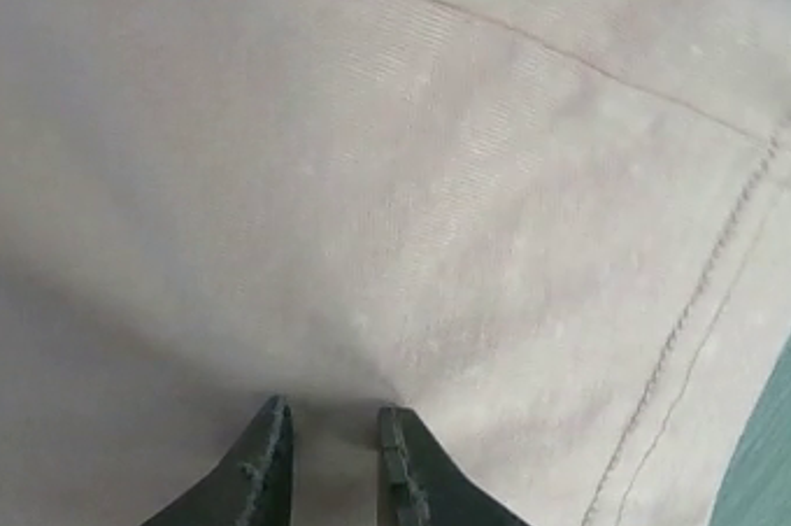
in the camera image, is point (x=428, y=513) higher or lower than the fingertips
lower
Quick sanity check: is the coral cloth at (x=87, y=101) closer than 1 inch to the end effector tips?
no
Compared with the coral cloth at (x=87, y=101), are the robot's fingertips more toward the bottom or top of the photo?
bottom
